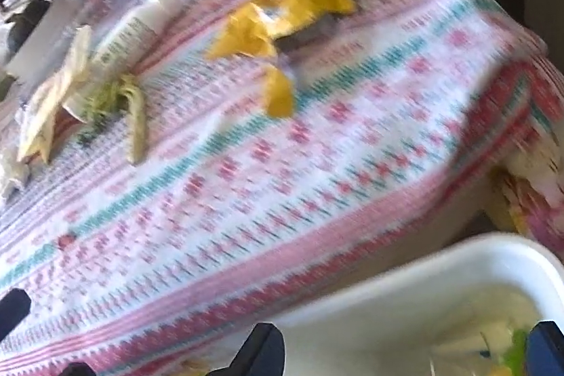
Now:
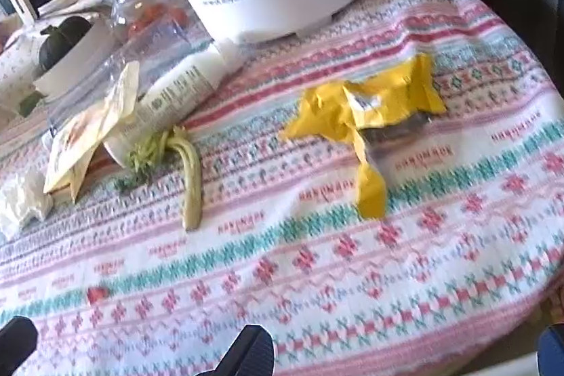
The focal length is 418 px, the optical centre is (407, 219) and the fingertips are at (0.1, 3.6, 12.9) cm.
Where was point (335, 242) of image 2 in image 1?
[253, 147]
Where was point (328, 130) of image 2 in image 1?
[244, 47]
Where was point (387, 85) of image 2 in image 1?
out of view
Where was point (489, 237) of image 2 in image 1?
[389, 118]
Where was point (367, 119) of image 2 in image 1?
[277, 29]
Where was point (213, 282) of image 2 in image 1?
[154, 206]
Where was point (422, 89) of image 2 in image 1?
out of view
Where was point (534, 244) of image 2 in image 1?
[434, 118]
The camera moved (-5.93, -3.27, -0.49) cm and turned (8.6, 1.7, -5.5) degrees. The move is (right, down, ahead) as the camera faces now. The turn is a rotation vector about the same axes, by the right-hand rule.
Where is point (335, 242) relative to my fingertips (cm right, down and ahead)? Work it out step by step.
Same point in image 1: (253, 147)
Lens distortion: too large to triangulate
Depth ≈ 26.6 cm
Right of the camera = (x - centre x) * depth / focal length = (335 - 407) * 26.6 / 418 = -4.6 cm
Down from the camera = (y - centre y) * depth / focal length = (242 - 219) * 26.6 / 418 = 1.5 cm
From the fingertips = (right, down, depth) - fingertips = (-4.6, 1.5, 26.6) - (0.1, 3.6, 12.9) = (-4.7, -2.1, 13.7) cm
Is that point where the fingertips would close? no
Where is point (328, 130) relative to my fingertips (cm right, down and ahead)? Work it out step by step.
Same point in image 1: (244, 47)
Lens distortion: too large to triangulate
Depth ≈ 28.3 cm
Right of the camera ≈ -5.5 cm
Down from the camera ≈ -6.2 cm
From the fingertips = (right, down, depth) - fingertips = (-5.5, -6.2, 28.3) - (0.1, 3.6, 12.9) = (-5.6, -9.8, 15.4) cm
Is that point where the fingertips would close? no
